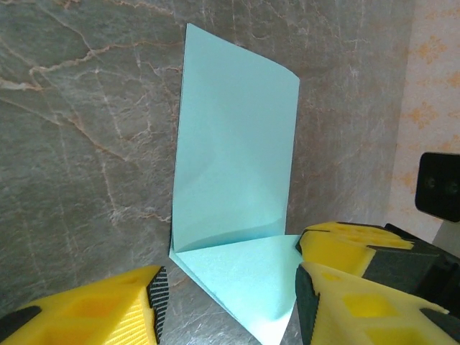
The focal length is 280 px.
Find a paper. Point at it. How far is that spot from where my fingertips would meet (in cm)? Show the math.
Where the fingertips would meet: pixel (230, 277), depth ~ 9.4 cm
Paper: pixel (233, 165), depth ~ 15.1 cm
Ahead = object depth - fingertip depth = 15.1 - 9.4 = 5.7 cm
Right of the fingertips ~ 0.3 cm
Down from the fingertips ~ -3.9 cm
Straight-line distance = sqrt(ahead**2 + right**2 + down**2) = sqrt(5.7**2 + 0.3**2 + (-3.9)**2) = 6.9 cm
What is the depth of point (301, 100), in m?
0.207
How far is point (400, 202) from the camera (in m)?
0.630
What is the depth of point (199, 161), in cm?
13.0
